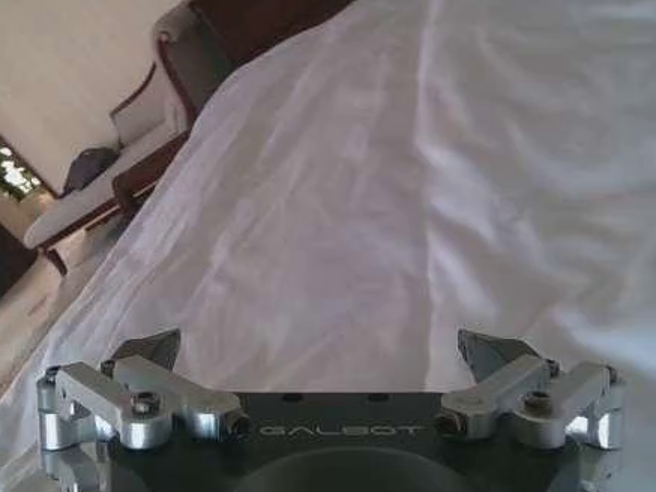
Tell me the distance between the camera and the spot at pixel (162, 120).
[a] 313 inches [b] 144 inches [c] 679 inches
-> b
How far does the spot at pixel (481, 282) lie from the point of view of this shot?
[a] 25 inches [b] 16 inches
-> b
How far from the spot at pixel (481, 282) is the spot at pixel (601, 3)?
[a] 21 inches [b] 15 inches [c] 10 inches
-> b
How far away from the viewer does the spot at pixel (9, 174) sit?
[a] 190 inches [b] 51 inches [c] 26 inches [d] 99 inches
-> a
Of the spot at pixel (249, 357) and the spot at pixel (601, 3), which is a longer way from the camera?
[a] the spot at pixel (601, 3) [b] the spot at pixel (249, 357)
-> a
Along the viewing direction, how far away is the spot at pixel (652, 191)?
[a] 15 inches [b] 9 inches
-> a
